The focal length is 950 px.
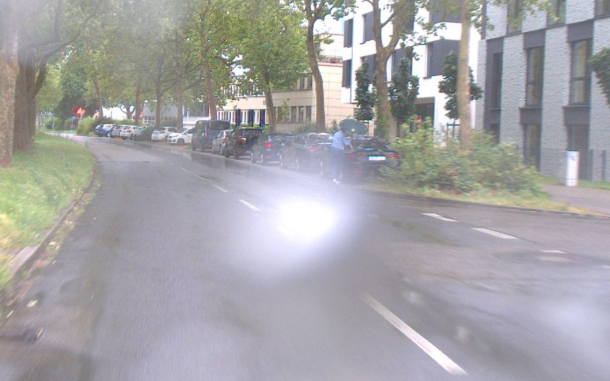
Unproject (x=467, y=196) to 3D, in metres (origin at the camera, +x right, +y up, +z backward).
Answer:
(3.68, -0.13, -22.19)

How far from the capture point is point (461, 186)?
2296 centimetres

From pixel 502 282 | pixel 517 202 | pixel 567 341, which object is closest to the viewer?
pixel 567 341

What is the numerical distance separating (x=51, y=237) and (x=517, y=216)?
9.59 meters

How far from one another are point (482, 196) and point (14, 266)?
14.1m

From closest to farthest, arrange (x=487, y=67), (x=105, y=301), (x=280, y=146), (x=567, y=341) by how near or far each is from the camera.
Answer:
(x=567, y=341)
(x=105, y=301)
(x=280, y=146)
(x=487, y=67)

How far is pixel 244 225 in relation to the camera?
15.3 m

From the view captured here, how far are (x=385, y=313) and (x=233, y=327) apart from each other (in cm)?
146

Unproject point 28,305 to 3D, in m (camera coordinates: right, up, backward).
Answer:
(-2.42, -0.97, -8.21)

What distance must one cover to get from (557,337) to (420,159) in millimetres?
16001

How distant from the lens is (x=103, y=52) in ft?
252

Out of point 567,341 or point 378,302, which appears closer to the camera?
point 567,341

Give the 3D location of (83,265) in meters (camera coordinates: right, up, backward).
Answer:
(-2.49, -0.80, -10.57)

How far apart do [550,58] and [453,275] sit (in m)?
36.2

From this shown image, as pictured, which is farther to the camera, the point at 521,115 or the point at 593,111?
the point at 521,115

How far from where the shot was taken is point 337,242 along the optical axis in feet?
43.3

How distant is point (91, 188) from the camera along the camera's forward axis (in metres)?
23.1

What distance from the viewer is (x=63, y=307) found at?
26.8ft

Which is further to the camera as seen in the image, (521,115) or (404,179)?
(521,115)

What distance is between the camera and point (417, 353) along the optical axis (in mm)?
6820

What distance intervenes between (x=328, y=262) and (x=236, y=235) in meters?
3.08

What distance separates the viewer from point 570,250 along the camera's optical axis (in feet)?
43.1

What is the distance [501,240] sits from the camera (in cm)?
1438
